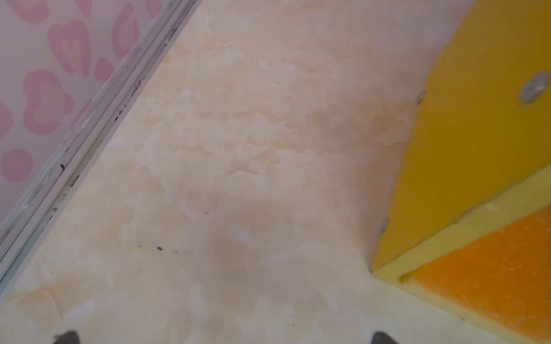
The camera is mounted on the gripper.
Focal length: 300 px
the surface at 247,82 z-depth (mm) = 308
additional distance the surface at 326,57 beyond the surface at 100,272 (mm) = 121
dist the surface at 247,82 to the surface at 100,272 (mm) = 215
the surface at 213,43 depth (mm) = 333
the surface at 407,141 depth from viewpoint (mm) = 285
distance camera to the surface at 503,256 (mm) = 208
